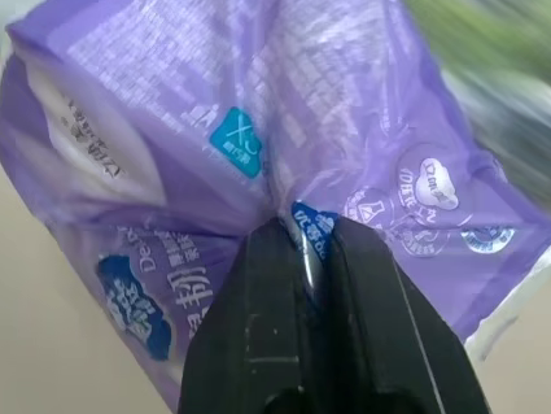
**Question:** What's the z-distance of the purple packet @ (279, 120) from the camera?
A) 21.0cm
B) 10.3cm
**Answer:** B

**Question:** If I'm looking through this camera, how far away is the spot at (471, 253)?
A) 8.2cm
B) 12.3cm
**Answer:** B

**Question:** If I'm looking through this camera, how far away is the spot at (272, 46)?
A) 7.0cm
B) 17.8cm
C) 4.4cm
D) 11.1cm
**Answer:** D

